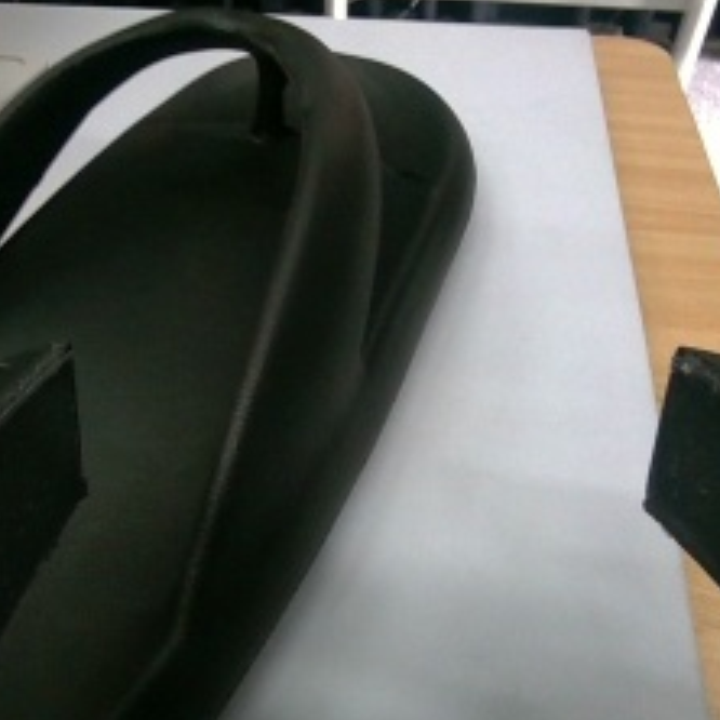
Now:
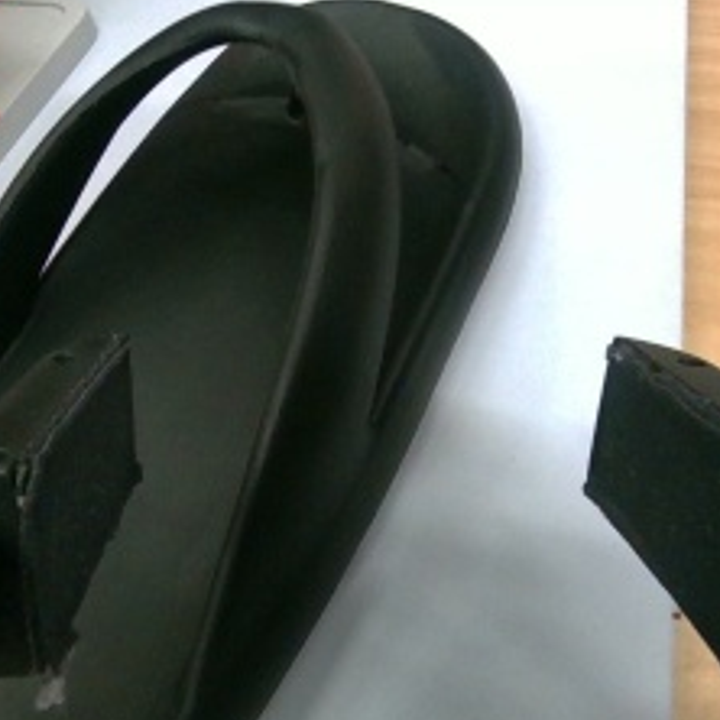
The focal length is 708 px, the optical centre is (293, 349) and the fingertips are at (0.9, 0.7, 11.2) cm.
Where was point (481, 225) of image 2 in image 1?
[448, 215]
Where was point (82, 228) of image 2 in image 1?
[36, 221]
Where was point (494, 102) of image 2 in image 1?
[449, 123]
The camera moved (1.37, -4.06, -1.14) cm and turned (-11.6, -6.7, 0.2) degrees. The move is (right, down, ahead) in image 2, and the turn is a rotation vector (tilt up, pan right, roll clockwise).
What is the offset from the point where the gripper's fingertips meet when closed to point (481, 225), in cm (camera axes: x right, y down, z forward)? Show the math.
Same point in image 1: (448, 215)
Lens distortion: small
With the camera's turn undone = (448, 215) rotated by (11.6, 6.7, -0.2) degrees = (550, 50)
Shift in y = 50 - 225 = -175 px
Pixels from centre = 50 - 349 = -299 px
Depth = (focal length * move down - pixels from centre * move ahead) / shift = (708 * (-4.06) - (-299) * (-1.14)) / (-175) = (-2874.48 - 340.86) / (-175) = -3215.34 / (-175) = 18.4 cm
Right of the camera = (x - centre x) * depth / focal length = (481 - 293) * 18.4 / 708 = 4.9 cm
Down from the camera = (y - centre y) * depth / focal length = (225 - 349) * 18.4 / 708 = -3.2 cm
Offset = (right, down, depth) - fingertips = (4.9, -3.2, 18.4) - (0.9, 0.7, 11.2) = (4.0, -3.9, 7.2) cm
If I closed now, would that point be between the fingertips? no
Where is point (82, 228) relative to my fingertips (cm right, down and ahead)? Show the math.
Same point in image 1: (36, 221)
Lens distortion: small
With the camera's turn undone = (36, 221) rotated by (11.6, 6.7, -0.2) degrees = (114, 73)
Shift in y = 73 - 228 = -155 px
Pixels from centre = 73 - 349 = -276 px
Depth = (focal length * move down - pixels from centre * move ahead) / shift = (708 * (-4.06) - (-276) * (-1.14)) / (-155) = (-2874.48 - 314.64) / (-155) = -3189.12 / (-155) = 20.6 cm
Right of the camera = (x - centre x) * depth / focal length = (82 - 293) * 20.6 / 708 = -6.1 cm
Down from the camera = (y - centre y) * depth / focal length = (228 - 349) * 20.6 / 708 = -3.5 cm
Offset = (right, down, depth) - fingertips = (-6.1, -3.5, 20.6) - (0.9, 0.7, 11.2) = (-7.0, -4.2, 9.4) cm
If I closed now, would that point be between the fingertips? no
